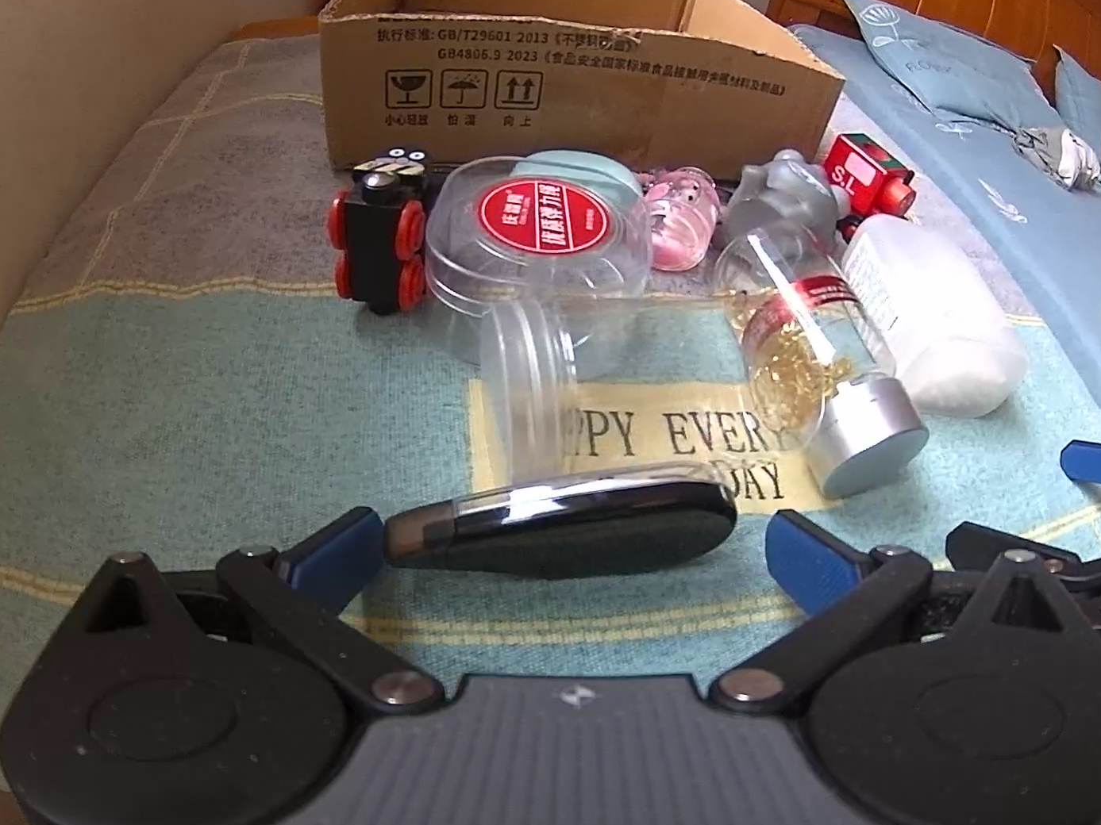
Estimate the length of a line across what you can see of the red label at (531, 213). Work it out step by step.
Real size: about 4.4 cm
Edges: (478, 203), (607, 229)
Size in pixels = sqrt((607 - 478)^2 + (229 - 203)^2) = 132 px
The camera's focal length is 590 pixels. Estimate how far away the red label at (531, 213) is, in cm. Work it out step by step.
Depth = focal length * real size / size in pixels = 590 * 4.4 / 132 = 19.7 cm
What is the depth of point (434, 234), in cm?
17.8
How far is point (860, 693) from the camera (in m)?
0.053
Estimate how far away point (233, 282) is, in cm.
20.1
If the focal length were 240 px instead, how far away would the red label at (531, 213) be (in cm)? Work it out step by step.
Depth = focal length * real size / size in pixels = 240 * 4.4 / 132 = 8.0 cm
